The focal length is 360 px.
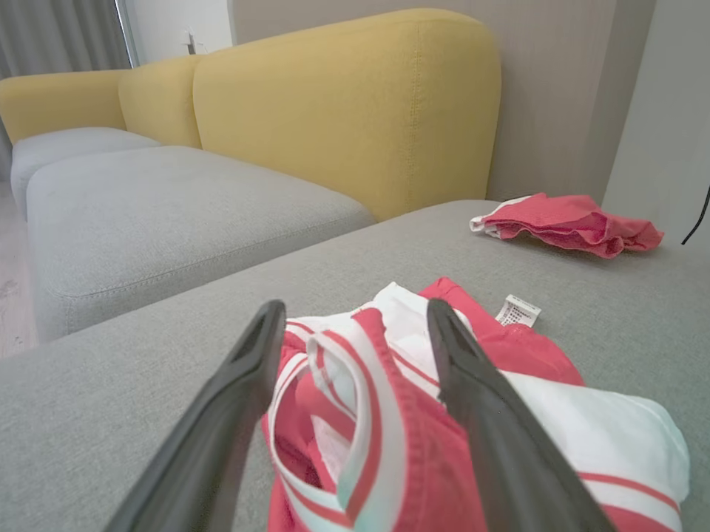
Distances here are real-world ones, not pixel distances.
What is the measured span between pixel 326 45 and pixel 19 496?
85.6 cm

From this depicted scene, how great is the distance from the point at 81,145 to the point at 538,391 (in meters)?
1.857

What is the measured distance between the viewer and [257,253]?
554mm

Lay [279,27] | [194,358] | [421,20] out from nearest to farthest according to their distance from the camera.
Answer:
[194,358] < [421,20] < [279,27]

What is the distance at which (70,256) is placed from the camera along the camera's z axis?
0.497 metres

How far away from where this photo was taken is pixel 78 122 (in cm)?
211.6

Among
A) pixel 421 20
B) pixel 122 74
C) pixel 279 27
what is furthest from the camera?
pixel 122 74

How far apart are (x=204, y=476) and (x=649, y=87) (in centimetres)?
112.0

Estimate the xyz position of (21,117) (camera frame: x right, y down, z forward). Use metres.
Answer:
(-1.894, -0.847, 1.993)

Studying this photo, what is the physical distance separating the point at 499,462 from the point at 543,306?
0.889ft

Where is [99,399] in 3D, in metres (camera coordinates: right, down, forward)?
(-0.158, 0.082, 0.214)

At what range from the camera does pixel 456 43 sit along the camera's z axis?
66.1 cm

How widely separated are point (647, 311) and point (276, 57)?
95.3cm

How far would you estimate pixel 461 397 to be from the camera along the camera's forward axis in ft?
0.263

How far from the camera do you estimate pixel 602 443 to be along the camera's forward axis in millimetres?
145

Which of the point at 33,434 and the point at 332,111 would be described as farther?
the point at 332,111

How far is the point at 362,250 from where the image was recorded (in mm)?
415

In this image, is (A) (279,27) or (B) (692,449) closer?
(B) (692,449)

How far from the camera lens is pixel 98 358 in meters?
0.256

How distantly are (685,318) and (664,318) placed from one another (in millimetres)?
22

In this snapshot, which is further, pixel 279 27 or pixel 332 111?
pixel 279 27

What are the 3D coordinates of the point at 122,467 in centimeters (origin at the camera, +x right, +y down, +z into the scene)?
(-11.7, 10.1, 17.2)

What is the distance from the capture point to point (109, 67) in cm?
281.9
